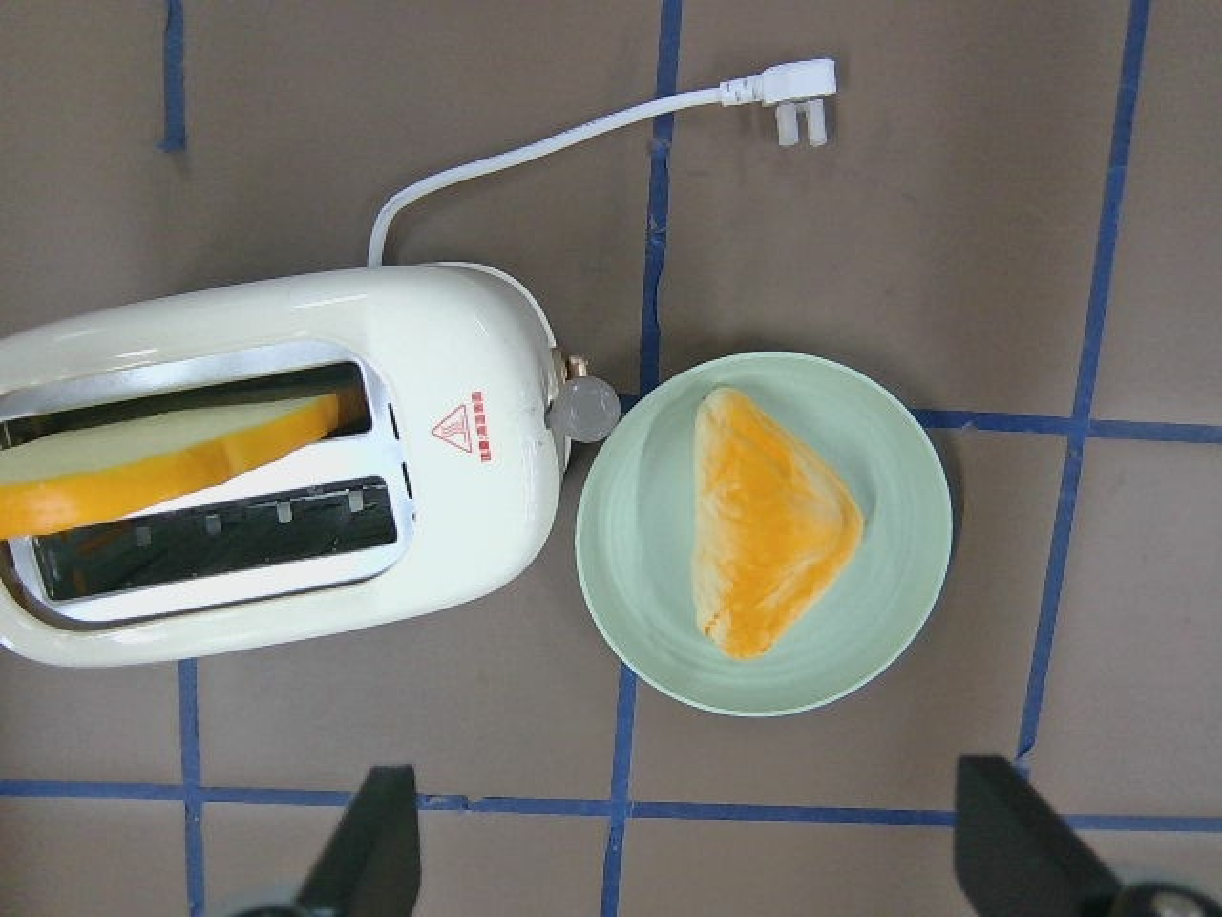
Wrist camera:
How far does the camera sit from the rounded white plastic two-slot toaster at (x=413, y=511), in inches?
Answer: Approximately 12.6 inches.
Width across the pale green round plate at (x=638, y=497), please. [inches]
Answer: About 7.8 inches, judging by the image.
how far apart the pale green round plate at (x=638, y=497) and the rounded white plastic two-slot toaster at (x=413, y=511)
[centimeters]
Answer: My estimate is 17.8 centimeters.
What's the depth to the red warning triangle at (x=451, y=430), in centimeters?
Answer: Estimated at 31.0 centimeters.
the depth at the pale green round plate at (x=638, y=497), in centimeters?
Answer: Somewhere near 47.6 centimeters.
